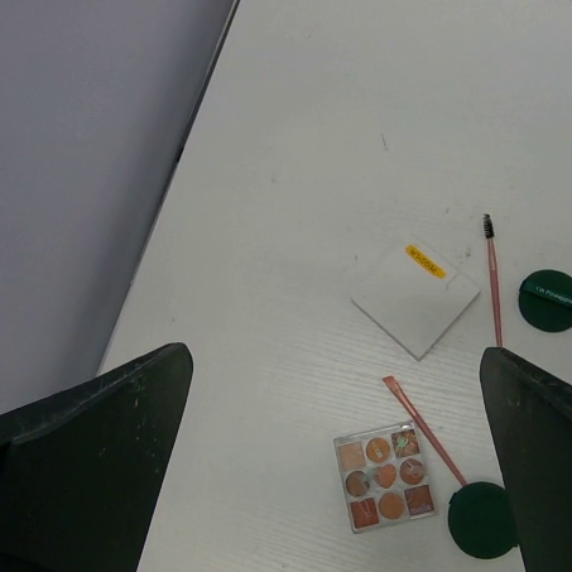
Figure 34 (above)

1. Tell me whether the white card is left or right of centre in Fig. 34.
right
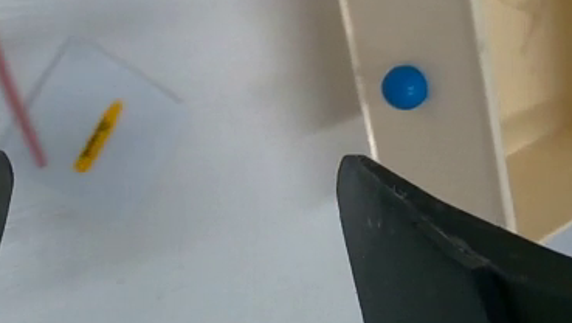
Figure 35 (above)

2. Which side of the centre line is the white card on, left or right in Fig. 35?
left
